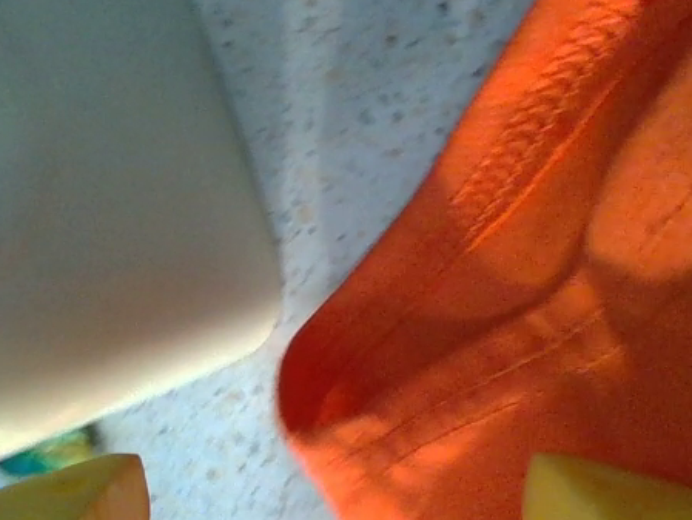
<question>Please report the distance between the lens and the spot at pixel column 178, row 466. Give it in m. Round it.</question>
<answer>Depth: 0.19 m.</answer>
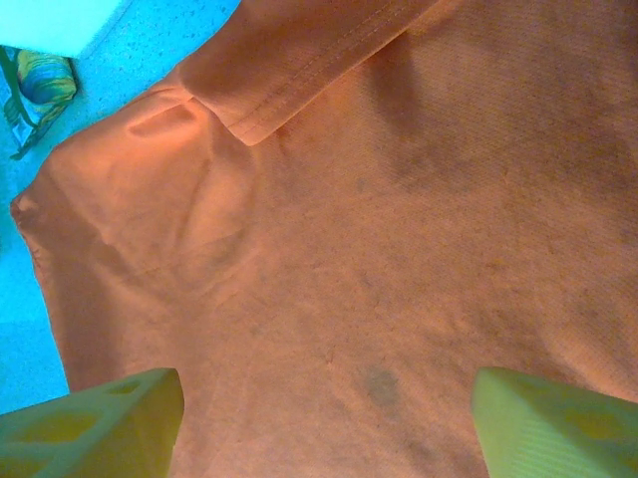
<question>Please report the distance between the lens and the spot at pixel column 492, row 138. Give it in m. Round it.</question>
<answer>Depth: 0.16 m.</answer>
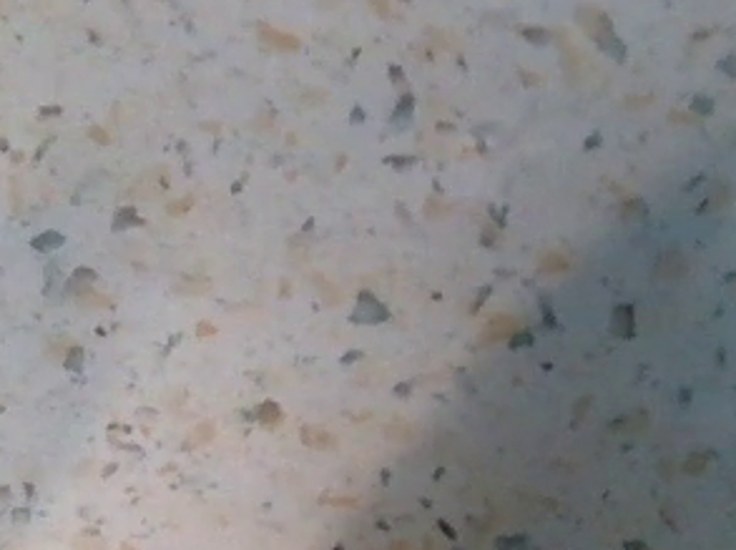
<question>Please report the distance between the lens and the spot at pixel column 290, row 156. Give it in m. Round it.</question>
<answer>Depth: 0.09 m.</answer>
